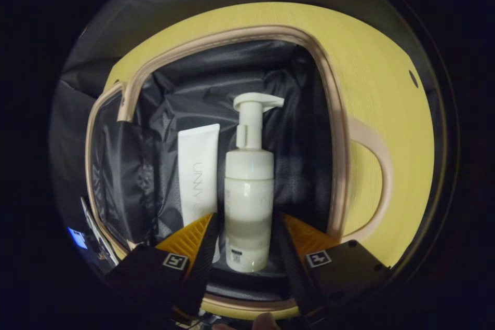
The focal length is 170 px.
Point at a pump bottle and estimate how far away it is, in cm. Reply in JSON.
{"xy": [249, 200], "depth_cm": 11.9}
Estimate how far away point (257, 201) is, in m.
0.119
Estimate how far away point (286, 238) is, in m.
0.097
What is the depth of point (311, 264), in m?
0.061
